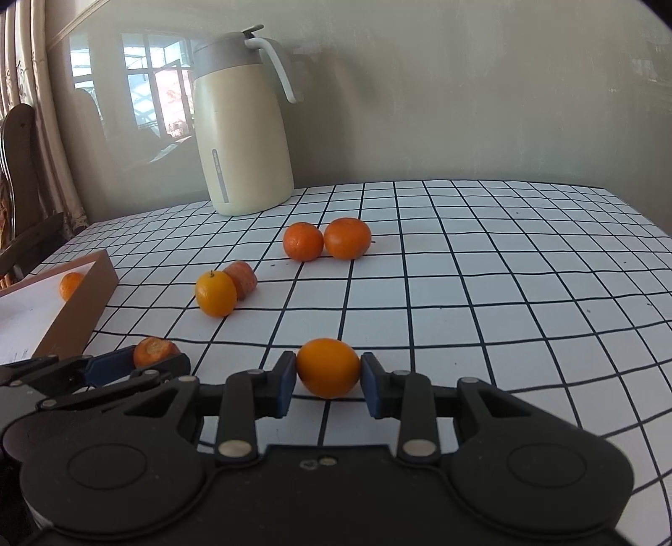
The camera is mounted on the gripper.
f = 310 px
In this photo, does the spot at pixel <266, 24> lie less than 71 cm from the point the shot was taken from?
yes
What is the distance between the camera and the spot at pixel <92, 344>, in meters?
0.233 m or so.
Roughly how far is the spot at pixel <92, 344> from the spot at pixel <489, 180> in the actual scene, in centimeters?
Roughly 61.5 cm in a straight line.
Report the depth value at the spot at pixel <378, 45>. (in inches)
I'd say 15.4 in.
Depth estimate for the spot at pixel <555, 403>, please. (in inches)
Around 5.3 in.
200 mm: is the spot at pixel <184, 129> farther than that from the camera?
yes
